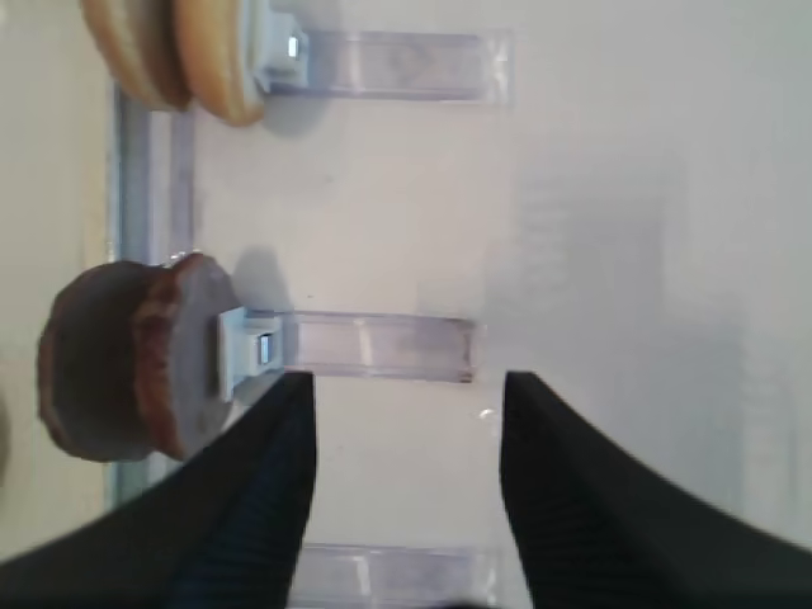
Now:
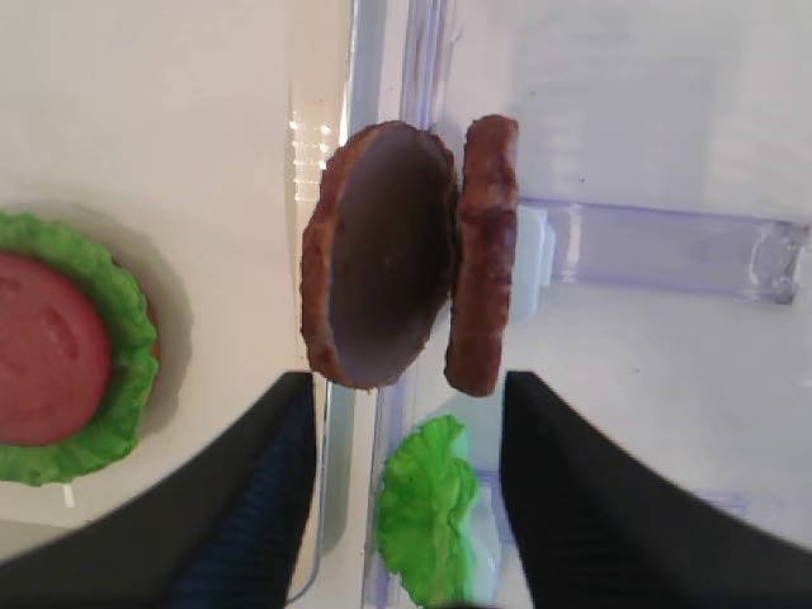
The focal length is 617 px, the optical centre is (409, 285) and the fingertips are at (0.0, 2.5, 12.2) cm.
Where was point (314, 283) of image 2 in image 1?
[43, 379]
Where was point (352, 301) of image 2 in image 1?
[78, 392]
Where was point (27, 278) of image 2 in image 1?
out of view
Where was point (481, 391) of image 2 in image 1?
[176, 455]
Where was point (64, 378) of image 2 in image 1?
out of view
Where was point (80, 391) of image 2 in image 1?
out of view
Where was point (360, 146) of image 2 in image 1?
[82, 280]
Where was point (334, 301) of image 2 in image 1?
[58, 391]
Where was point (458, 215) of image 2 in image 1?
[131, 322]
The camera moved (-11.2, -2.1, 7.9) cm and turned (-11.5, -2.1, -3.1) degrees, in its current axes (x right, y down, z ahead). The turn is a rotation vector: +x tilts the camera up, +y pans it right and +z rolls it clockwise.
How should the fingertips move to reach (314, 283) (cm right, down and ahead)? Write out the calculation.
Same point in image 1: (43, 379)
Lens distortion: small
Without the rotation = (43, 379) rotated by (11.5, 2.1, 3.1) degrees = (74, 235)
Shift in x = 74 - 314 = -240 px
Pixels from centre = 74 - 409 = -335 px
Depth = (focal length · move right - pixels from centre · move ahead) / shift = (617 · (-11.2) - (-335) · 7.9) / (-240) = (-6910.4 - (-2646.5)) / (-240) = -4263.9 / (-240) = 17.8 cm
Right of the camera = (x - centre x) · depth / focal length = (314 - 409) · 17.8 / 617 = -2.7 cm
Down from the camera = (y - centre y) · depth / focal length = (283 - 285) · 17.8 / 617 = -0.1 cm
From the fingertips = (right, down, depth) - fingertips = (-2.7, -0.1, 17.8) - (0.0, 2.5, 12.2) = (-2.7, -2.6, 5.6) cm
Between the fingers? no
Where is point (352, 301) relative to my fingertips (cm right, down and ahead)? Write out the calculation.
Same point in image 1: (78, 392)
Lens distortion: small
Without the rotation = (78, 392) rotated by (11.5, 2.1, 3.1) degrees = (108, 249)
Shift in x = 108 - 352 = -244 px
Pixels from centre = 108 - 409 = -301 px
Depth = (focal length · move right - pixels from centre · move ahead) / shift = (617 · (-11.2) - (-301) · 7.9) / (-244) = (-6910.4 - (-2377.9)) / (-244) = -4532.5 / (-244) = 18.6 cm
Right of the camera = (x - centre x) · depth / focal length = (352 - 409) · 18.6 / 617 = -1.7 cm
Down from the camera = (y - centre y) · depth / focal length = (301 - 285) · 18.6 / 617 = 0.5 cm
From the fingertips = (right, down, depth) - fingertips = (-1.7, 0.5, 18.6) - (0.0, 2.5, 12.2) = (-1.7, -2.0, 6.4) cm
Between the fingers? no
